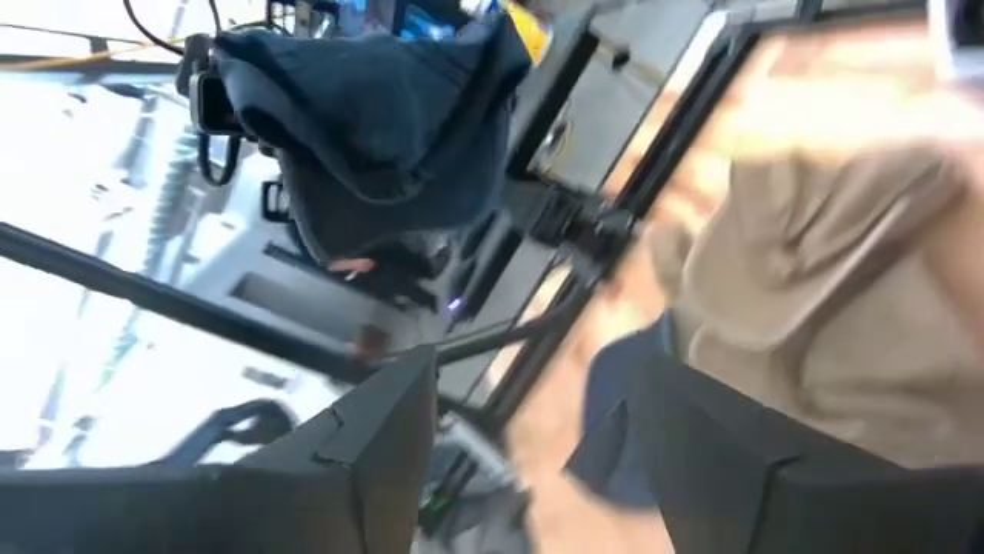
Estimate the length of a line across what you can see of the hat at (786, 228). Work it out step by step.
Physical size: about 20.7 cm
Endpoints: (694, 307), (878, 150)
Size in pixels = sqrt((878 - 694)^2 + (307 - 150)^2) = 242 px
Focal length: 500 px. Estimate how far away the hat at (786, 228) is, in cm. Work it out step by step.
Depth = focal length * physical size / size in pixels = 500 * 20.7 / 242 = 42.8 cm
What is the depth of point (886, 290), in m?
0.355
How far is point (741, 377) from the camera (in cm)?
44.4
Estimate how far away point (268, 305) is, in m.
5.412
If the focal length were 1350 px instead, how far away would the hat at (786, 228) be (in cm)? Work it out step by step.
Depth = focal length * physical size / size in pixels = 1350 * 20.7 / 242 = 115.5 cm
